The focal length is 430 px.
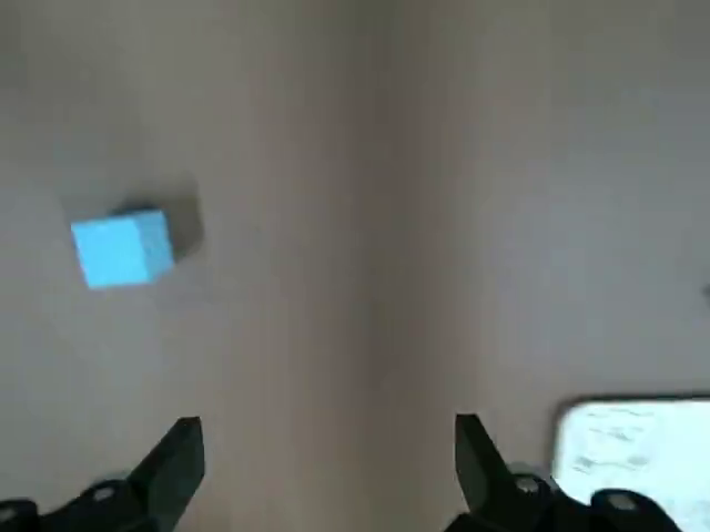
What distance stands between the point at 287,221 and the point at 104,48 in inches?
8.82

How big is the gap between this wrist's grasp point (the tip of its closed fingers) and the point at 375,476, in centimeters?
40.1

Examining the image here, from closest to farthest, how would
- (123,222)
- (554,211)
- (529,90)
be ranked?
(123,222), (529,90), (554,211)

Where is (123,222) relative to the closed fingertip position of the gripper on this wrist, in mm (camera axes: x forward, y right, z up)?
(204, -188, 93)

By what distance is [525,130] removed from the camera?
406 millimetres

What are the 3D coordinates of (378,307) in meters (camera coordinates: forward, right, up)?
(0.451, 0.023, -0.042)

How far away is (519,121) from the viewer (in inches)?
15.88

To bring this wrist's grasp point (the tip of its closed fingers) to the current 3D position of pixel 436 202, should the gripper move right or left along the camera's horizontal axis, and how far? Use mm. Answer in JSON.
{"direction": "right", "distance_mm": 87}

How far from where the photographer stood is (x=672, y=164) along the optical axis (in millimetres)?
415

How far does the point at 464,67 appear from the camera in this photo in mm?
391

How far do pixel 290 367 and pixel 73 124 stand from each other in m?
0.319

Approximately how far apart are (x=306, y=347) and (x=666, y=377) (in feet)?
1.317

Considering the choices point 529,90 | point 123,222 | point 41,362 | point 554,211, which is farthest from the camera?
point 41,362

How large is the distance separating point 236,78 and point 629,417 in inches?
21.76

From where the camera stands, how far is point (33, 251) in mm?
432

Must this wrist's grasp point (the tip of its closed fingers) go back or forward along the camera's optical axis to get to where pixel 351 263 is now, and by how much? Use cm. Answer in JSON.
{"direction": "forward", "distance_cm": 28.3}

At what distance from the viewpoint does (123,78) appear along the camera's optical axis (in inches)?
15.40

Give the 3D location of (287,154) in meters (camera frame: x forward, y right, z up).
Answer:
(0.410, -0.065, 0.108)

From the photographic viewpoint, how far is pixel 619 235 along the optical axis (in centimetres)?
43.3

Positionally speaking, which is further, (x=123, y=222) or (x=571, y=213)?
(x=571, y=213)

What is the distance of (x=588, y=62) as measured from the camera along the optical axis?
0.391m

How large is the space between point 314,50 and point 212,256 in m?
0.220

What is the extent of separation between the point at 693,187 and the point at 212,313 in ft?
1.647

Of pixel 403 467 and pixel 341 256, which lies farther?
pixel 403 467

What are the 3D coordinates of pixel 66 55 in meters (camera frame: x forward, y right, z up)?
(0.386, -0.263, 0.192)

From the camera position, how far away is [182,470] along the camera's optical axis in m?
0.122

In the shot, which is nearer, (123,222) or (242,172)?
(123,222)
